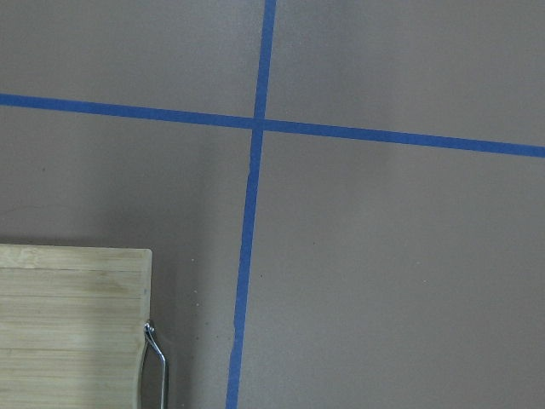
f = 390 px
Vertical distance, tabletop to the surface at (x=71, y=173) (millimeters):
0
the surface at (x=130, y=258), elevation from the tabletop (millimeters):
18
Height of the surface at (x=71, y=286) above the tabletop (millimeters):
19
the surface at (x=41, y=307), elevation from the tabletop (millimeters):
19
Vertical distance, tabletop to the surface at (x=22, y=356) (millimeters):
19
